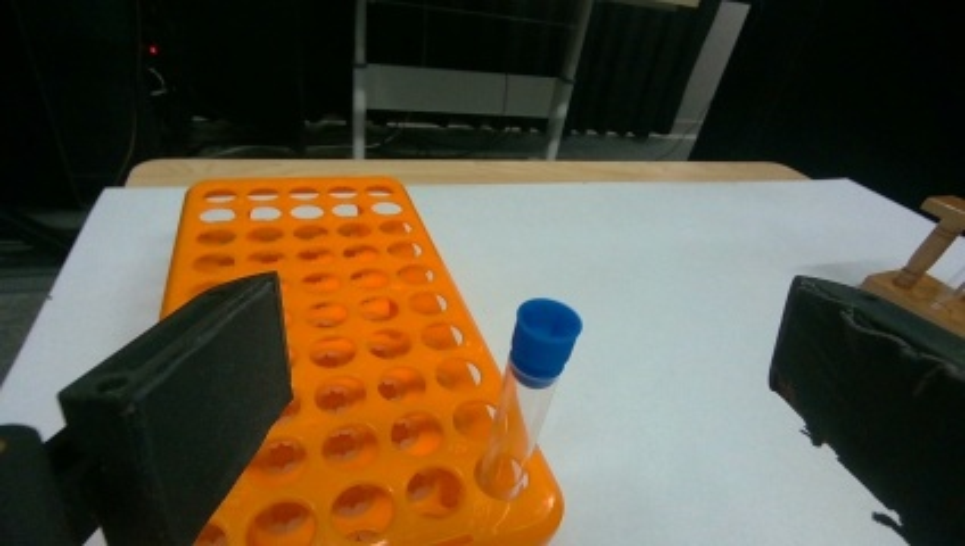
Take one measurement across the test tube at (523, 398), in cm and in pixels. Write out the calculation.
Physical span ≈ 1.4 cm
Opposite edges: (501, 390), (548, 407)
Span in the image = √((548 - 501)² + (407 - 390)²) = 50 px
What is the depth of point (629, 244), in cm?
40.5
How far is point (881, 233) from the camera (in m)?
0.507
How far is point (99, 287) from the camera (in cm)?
27.0
